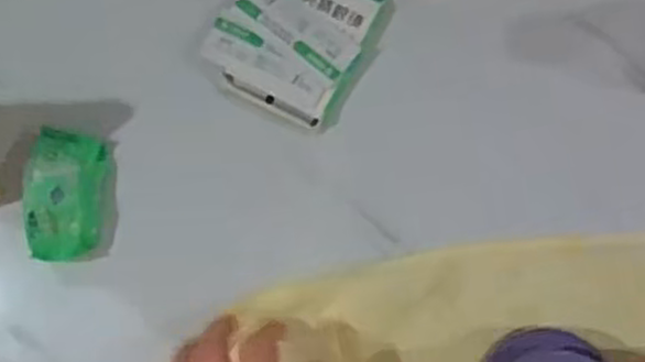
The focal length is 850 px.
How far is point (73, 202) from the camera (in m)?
0.56
